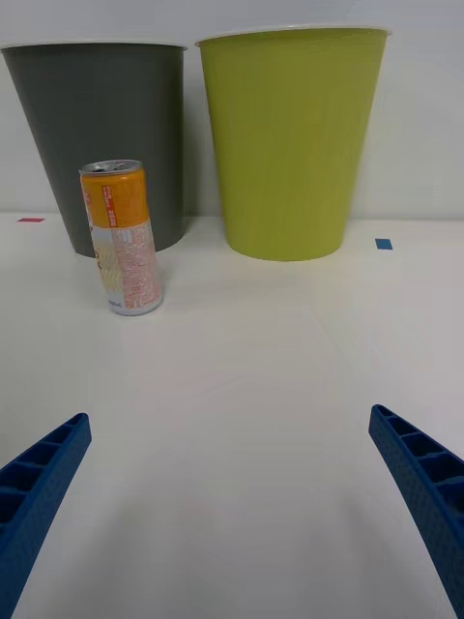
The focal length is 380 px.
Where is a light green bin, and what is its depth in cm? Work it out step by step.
Pixel: (292, 140)
Edge pixels: (291, 30), (306, 259)
Size in the image = sqrt((306 - 291)**2 + (259 - 30)**2) = 229 px
True size ~ 22.9 cm
Depth = focal length * true size / size in the image = 380 * 22.9 / 229 = 38.0 cm
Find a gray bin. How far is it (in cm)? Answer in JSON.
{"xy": [101, 136], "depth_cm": 40.4}
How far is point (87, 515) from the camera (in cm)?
19.7
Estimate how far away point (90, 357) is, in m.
0.312
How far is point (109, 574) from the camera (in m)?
0.172
